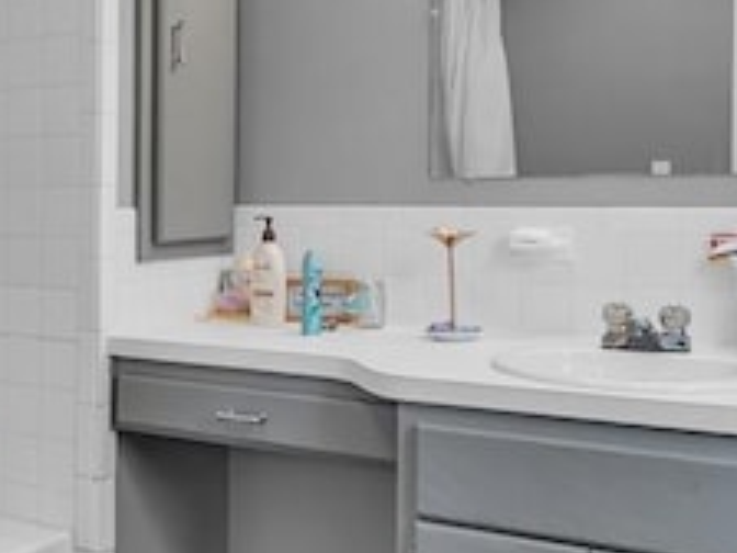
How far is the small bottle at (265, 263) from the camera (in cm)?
244.3
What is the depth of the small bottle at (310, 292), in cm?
233.6
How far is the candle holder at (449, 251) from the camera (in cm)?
235.5
